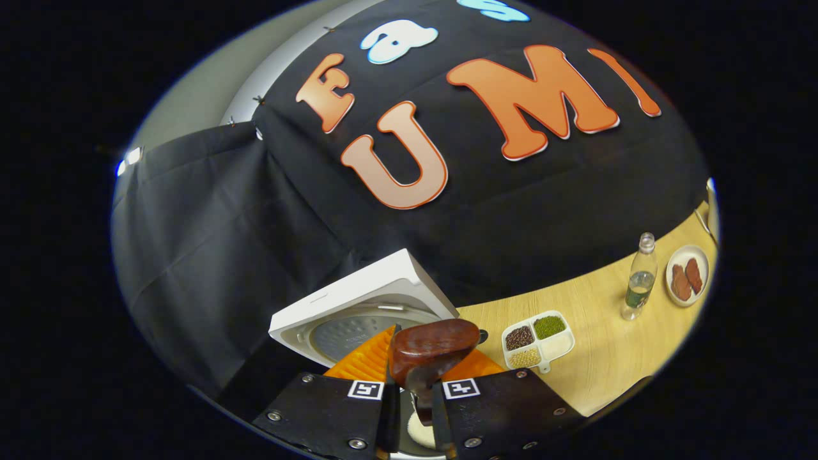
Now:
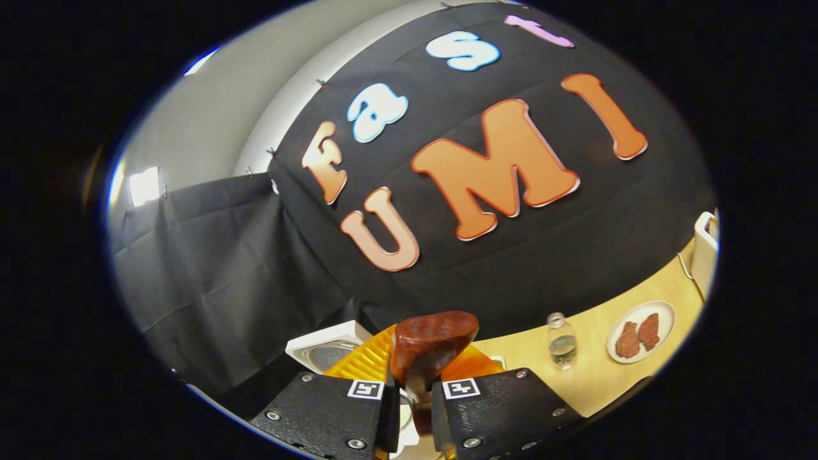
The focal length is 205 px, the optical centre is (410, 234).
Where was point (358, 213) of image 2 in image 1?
[366, 137]
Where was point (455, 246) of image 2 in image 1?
[497, 169]
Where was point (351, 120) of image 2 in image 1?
[366, 48]
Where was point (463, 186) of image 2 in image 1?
[509, 101]
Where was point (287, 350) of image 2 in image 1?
[273, 332]
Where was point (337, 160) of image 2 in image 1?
[343, 84]
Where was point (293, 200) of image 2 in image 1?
[279, 143]
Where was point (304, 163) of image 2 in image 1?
[298, 98]
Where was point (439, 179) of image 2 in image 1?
[480, 92]
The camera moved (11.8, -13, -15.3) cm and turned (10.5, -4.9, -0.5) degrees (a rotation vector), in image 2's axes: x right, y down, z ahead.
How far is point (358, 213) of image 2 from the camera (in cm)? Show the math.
In image 1: (366, 137)
Lens distortion: too large to triangulate
Depth: about 77.9 cm
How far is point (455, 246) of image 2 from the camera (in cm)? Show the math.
In image 1: (497, 169)
Lens distortion: too large to triangulate
Depth: about 61.2 cm
